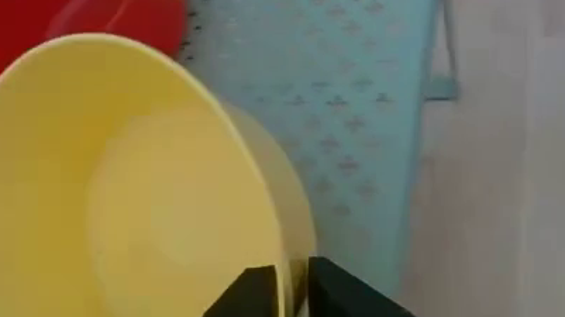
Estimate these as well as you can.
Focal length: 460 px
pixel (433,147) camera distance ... 290 mm
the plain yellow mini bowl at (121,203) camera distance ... 152 mm
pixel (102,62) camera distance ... 120 mm
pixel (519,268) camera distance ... 248 mm
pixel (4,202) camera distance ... 141 mm
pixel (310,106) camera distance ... 172 mm
